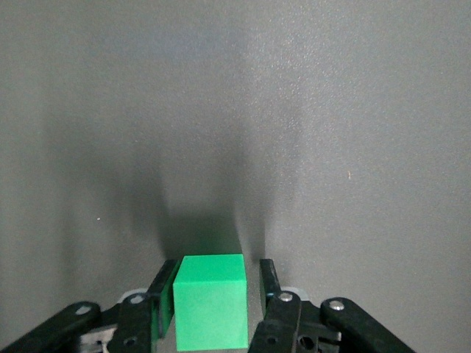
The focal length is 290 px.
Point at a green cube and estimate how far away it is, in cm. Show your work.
Pixel: (210, 284)
Opposite edges: (174, 304), (246, 300)
Size in pixels = sqrt((246 - 174)**2 + (304 - 300)**2) = 72 px
True size ~ 3.3 cm
Distance = focal length * true size / size in pixels = 290 * 3.3 / 72 = 13.3 cm
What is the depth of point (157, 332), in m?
0.122
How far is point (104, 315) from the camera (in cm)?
11.4
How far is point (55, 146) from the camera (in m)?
0.150
